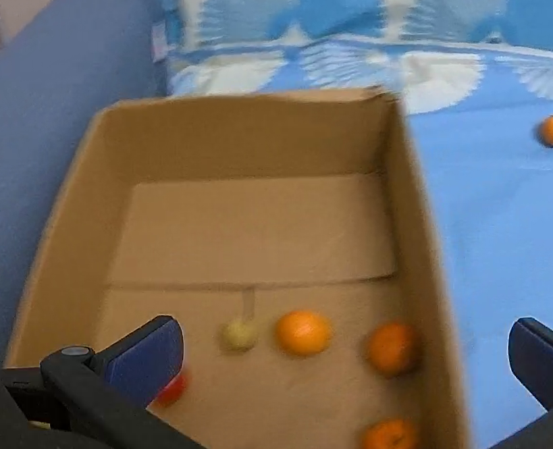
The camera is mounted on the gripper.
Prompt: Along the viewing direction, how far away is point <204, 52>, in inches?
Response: Roughly 28.2in.

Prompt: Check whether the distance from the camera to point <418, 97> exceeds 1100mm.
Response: No.

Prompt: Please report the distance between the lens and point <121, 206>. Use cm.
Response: Roughly 49.9cm.

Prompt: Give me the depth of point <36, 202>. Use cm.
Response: Roughly 40.3cm.

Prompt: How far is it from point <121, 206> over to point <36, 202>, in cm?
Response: Roughly 10.9cm.

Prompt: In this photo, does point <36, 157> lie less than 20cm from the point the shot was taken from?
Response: No.

